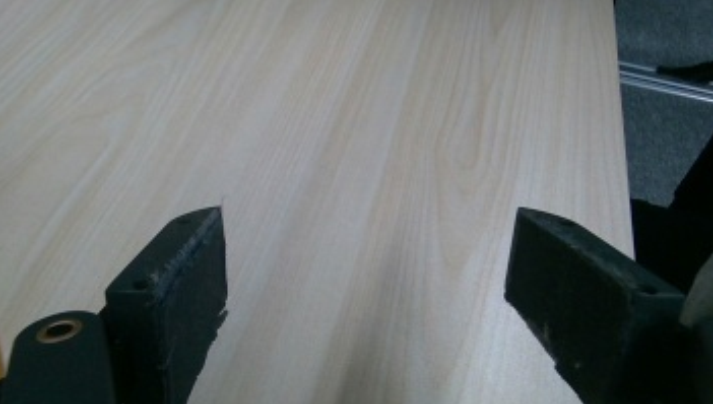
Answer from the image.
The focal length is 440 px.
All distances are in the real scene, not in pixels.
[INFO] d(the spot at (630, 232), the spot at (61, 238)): 9.0 in.
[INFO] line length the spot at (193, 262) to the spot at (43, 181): 5.8 in.
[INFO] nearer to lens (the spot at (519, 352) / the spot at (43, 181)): The spot at (519, 352).
